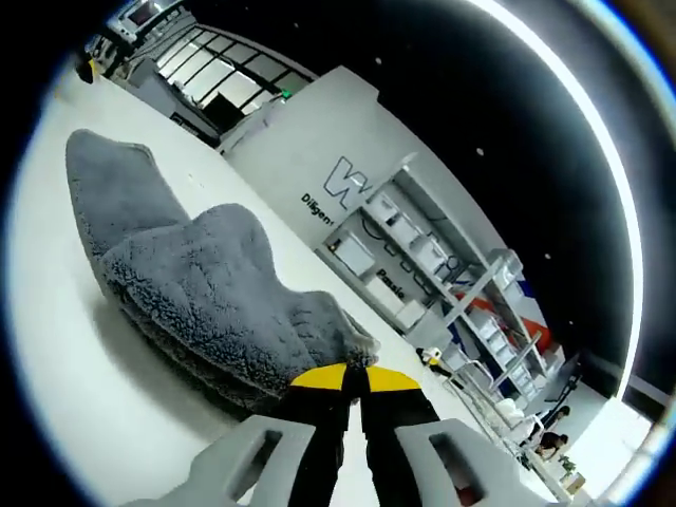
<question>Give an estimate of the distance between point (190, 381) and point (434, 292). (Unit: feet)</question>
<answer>9.6 ft</answer>
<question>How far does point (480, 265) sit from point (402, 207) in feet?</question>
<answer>3.8 ft</answer>
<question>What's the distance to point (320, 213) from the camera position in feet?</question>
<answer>8.6 ft</answer>
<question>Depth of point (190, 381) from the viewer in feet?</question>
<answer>0.3 ft</answer>
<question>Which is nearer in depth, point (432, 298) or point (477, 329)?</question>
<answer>Point (477, 329)</answer>
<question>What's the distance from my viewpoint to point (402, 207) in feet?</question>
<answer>8.7 ft</answer>
